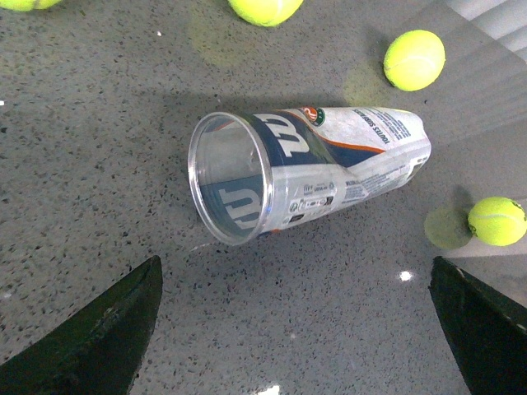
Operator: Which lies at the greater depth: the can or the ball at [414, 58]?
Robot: ball
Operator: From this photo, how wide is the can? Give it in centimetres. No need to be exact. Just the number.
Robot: 7
